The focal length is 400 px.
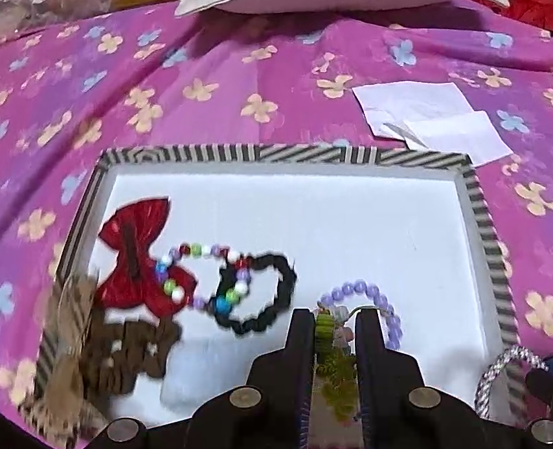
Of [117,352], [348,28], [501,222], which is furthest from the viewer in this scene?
[348,28]

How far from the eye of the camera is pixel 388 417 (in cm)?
7.5

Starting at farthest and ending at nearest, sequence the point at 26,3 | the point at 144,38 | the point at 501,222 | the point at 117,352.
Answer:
the point at 26,3, the point at 144,38, the point at 501,222, the point at 117,352

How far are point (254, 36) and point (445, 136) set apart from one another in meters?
0.276

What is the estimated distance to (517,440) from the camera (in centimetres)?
6.1

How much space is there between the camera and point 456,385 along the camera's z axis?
242 millimetres

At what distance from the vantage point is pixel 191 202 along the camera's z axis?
0.341 m

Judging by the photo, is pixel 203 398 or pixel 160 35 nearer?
pixel 203 398

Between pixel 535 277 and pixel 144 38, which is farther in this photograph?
pixel 144 38

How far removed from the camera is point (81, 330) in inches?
9.78

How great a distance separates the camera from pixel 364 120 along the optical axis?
0.390m

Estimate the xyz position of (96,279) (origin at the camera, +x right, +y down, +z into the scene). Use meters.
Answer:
(-0.136, 0.041, 0.275)

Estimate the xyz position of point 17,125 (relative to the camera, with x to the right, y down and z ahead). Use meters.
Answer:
(-0.346, -0.125, 0.433)

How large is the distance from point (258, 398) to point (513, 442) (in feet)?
0.178

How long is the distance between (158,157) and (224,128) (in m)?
0.080

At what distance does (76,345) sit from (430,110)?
1.290 feet

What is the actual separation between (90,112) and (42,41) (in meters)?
0.324

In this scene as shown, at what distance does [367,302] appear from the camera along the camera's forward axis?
28.3 cm

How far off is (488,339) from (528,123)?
0.909 feet

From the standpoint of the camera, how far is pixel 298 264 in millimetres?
303

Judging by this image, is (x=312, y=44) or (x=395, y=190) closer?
(x=395, y=190)

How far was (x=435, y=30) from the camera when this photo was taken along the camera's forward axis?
1.469 ft

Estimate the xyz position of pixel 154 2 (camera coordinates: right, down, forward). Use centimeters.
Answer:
(-25.2, -42.5, 66.4)
